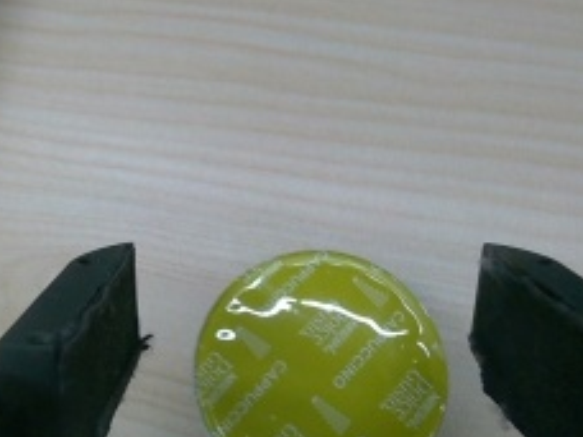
[request] Depth to pixel (274, 405), please. Report lengths in mm.
[reply] 110 mm.
[request] Is the distance from the camera to pixel (113, 203) smaller than the distance from the camera to pixel (430, 412)? (Y/N)
[reply] N.
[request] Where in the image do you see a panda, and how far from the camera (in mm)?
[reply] Panda not visible.
